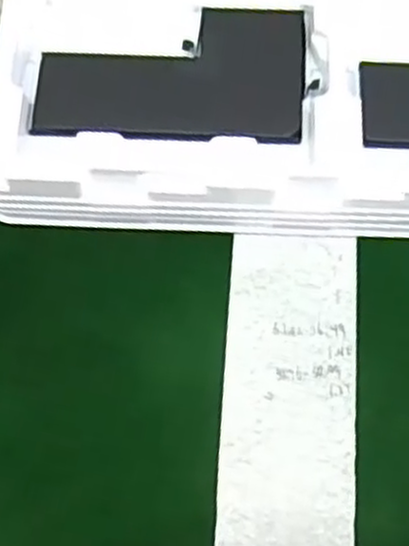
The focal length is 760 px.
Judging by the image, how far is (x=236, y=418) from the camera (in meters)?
0.281

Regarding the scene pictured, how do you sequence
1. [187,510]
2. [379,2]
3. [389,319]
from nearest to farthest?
[187,510] < [389,319] < [379,2]

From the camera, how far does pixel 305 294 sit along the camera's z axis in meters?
0.303

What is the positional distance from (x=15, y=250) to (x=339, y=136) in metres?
0.138

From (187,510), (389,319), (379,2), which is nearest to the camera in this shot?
(187,510)

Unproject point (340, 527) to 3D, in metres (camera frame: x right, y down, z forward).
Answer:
(0.049, 0.091, 0.264)

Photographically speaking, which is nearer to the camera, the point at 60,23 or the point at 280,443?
the point at 280,443

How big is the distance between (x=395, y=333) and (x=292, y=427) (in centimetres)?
5.5

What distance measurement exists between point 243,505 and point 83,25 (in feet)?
0.668

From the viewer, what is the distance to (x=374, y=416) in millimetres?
281

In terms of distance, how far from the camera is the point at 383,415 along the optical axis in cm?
28.1

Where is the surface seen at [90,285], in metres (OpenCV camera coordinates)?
(-0.046, 0.005, 0.306)

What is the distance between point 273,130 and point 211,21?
5.9cm

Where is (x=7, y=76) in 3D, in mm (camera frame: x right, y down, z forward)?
(-78, -77, 308)

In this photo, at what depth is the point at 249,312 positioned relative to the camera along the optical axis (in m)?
0.299

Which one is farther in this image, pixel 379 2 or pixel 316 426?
pixel 379 2

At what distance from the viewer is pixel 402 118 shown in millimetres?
305

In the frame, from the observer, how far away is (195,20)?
327 mm

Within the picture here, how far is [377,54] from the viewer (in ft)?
1.041

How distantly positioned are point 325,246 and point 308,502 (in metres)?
0.104

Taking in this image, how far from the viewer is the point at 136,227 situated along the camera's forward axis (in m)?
0.313

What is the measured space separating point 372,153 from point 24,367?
15.7 cm

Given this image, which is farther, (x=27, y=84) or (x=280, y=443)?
(x=27, y=84)
